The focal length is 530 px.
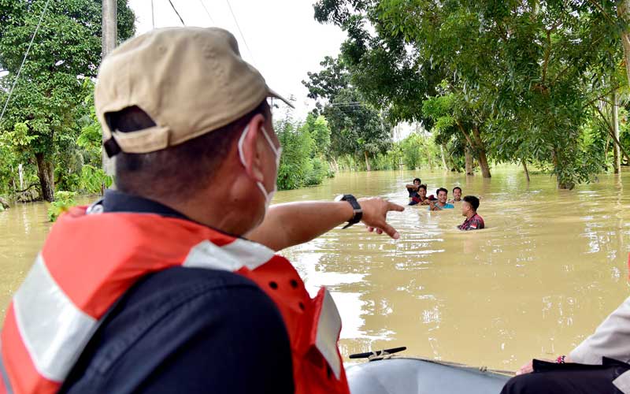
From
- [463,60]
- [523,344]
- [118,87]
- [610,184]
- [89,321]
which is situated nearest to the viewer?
[89,321]

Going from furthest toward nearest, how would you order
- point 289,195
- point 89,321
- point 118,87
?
point 289,195
point 118,87
point 89,321

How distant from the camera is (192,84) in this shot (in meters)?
0.84

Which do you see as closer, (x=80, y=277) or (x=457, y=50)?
(x=80, y=277)

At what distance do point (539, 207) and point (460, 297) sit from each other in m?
7.85

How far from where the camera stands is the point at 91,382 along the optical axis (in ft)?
2.32

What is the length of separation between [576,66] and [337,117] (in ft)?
105

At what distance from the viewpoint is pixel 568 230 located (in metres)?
8.60

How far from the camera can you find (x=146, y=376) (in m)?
0.67

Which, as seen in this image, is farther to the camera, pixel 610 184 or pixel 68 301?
pixel 610 184

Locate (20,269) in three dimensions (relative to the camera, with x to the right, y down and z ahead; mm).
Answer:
(-4262, 1044, 7648)

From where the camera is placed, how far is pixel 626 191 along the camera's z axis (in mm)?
14461

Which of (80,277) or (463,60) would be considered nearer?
(80,277)

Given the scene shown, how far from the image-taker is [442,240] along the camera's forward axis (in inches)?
328

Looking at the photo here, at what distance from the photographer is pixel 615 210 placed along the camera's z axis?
1060cm

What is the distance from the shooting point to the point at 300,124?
93.8 ft

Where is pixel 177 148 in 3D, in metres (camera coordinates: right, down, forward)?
(-0.22, -0.08, 0.86)

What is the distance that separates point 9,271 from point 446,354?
648 centimetres

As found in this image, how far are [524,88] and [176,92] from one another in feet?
32.0

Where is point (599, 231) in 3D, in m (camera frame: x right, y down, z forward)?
(4.52, 0.54, 8.38)

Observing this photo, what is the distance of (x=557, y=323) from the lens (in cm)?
418

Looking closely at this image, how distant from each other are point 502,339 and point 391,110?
17928mm

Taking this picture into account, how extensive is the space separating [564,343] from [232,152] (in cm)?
365
